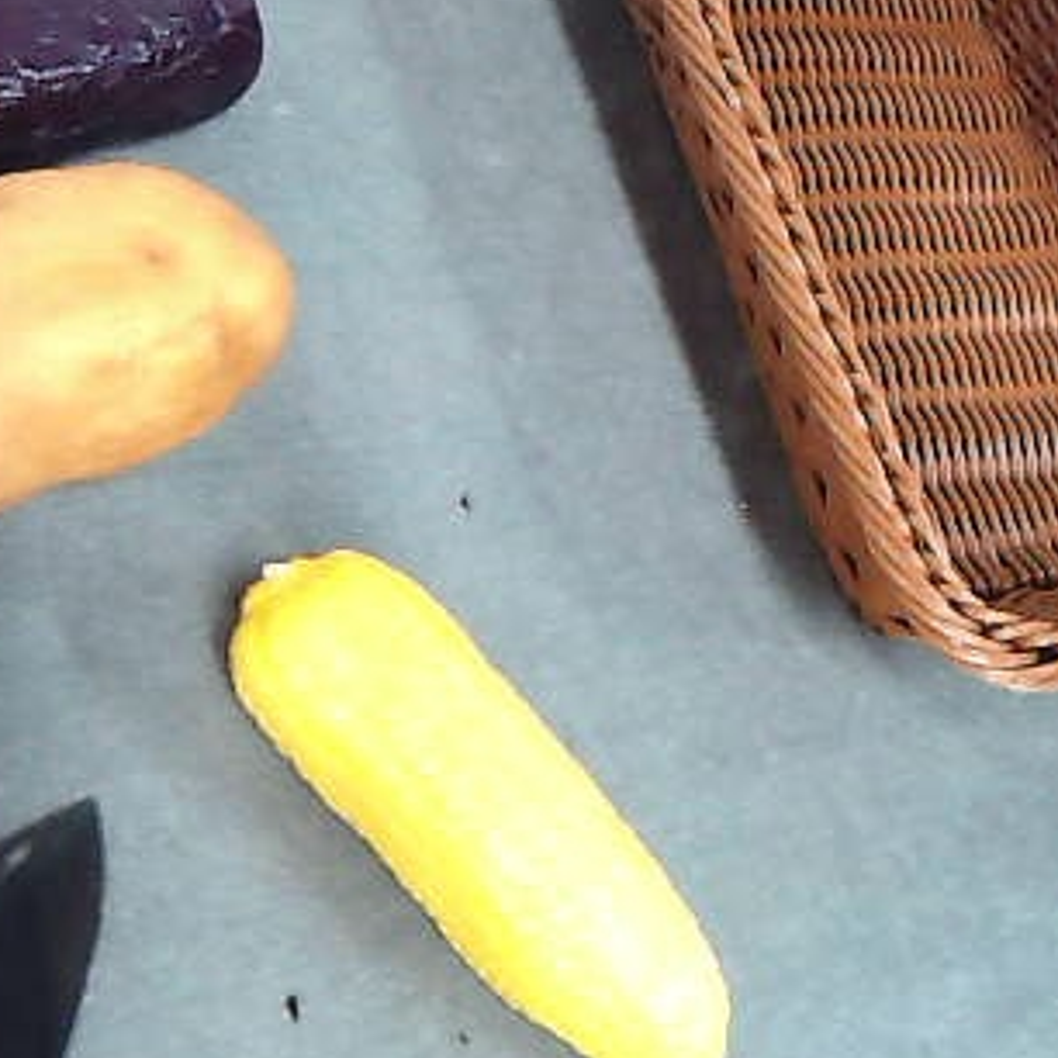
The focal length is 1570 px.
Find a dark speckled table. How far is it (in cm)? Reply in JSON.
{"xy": [548, 388], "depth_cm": 40.3}
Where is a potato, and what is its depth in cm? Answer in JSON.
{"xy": [43, 333], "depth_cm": 29.1}
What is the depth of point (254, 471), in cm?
35.7
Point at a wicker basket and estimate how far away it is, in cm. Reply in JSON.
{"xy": [959, 596], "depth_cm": 34.5}
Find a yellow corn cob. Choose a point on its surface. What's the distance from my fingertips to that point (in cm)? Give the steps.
Where the fingertips would meet: at (637, 845), depth ≈ 13.3 cm
Yellow corn cob: at (482, 810), depth ≈ 30.3 cm
Ahead = object depth − fingertip depth = 30.3 − 13.3 = 17.0 cm
Right of the fingertips ≈ -3.0 cm
Down from the fingertips ≈ 2.8 cm
Distance = √(ahead² + right² + down²) = √(17.0² + (-3.0)² + 2.8²) = 17.5 cm
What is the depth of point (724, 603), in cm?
39.8
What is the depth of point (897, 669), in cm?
41.2
